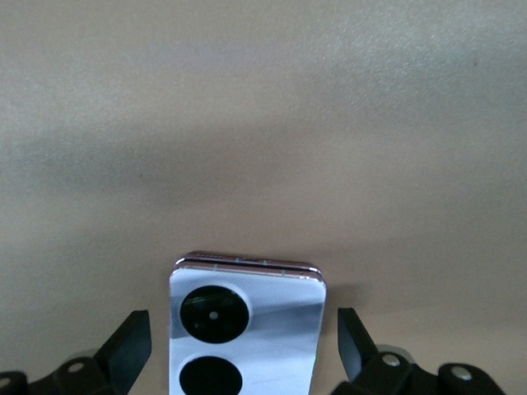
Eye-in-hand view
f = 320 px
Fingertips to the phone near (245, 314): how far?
2.6 cm

